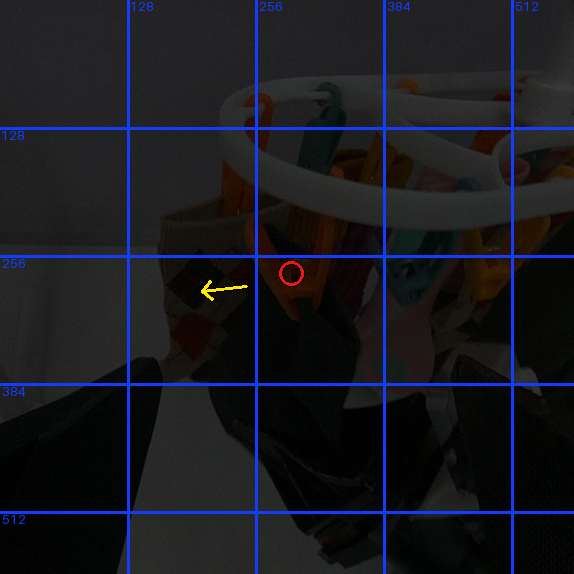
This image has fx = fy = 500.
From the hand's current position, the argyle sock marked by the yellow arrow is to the left.
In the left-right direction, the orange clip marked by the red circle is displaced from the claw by 0.4 cm to the left.
